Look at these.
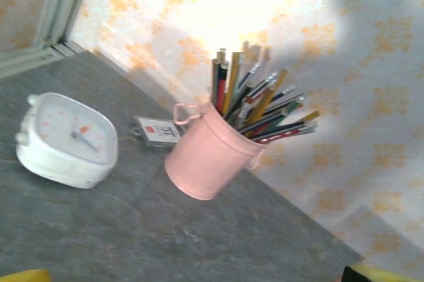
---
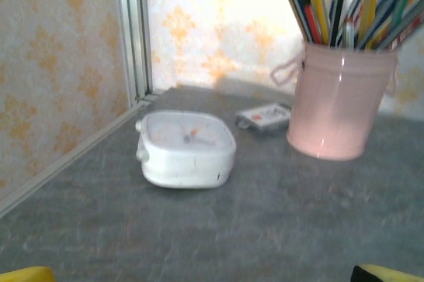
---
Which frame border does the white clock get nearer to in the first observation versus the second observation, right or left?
left
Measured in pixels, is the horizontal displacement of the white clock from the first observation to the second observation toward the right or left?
right
